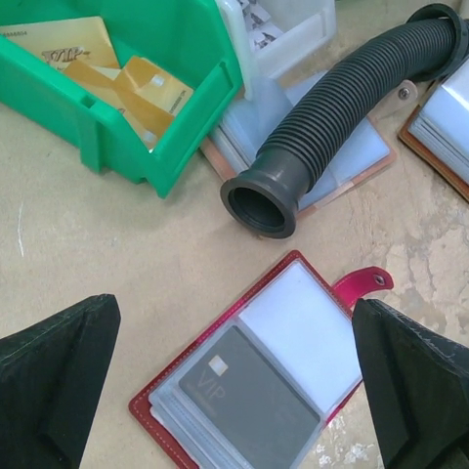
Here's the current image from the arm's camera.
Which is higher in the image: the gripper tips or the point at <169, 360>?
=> The gripper tips
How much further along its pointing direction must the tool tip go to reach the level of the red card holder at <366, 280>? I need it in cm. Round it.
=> ~10 centimeters
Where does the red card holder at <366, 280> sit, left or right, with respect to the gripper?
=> Right
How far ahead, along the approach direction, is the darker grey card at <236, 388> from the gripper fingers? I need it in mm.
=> ~24 millimeters
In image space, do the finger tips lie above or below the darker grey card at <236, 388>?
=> Above
